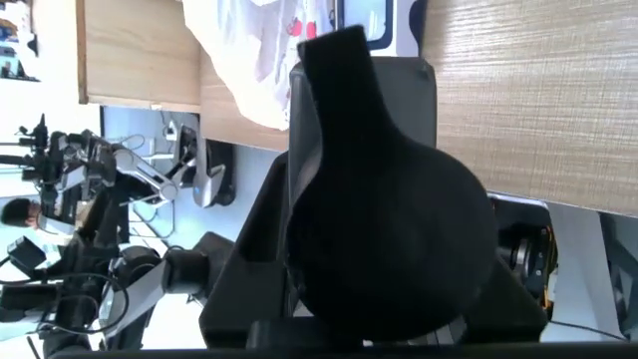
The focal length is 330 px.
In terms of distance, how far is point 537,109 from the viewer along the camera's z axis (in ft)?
1.040

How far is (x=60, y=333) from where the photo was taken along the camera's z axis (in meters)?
0.485

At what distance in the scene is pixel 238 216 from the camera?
6.863 ft

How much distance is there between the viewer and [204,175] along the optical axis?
1.952 m

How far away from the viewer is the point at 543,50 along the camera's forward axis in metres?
0.311

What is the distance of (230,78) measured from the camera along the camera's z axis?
527 mm

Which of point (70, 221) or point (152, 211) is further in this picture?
point (152, 211)

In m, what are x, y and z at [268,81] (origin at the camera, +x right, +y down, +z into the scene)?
(-0.092, -0.184, 0.622)

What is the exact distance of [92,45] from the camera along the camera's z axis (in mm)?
716

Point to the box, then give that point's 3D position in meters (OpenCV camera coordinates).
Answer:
[403,36], at (0.098, -0.161, 0.371)

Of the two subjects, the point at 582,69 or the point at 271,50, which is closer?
the point at 582,69

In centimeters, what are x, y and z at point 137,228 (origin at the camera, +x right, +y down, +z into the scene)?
(-178.1, 50.1, 322.8)

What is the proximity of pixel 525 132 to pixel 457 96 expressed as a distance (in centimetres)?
8.3

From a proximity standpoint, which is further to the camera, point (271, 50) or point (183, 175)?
point (183, 175)

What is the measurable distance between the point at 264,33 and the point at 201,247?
442 mm

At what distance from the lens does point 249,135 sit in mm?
695

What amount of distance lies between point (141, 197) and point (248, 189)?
1130 millimetres

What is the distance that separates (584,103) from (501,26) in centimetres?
11.1
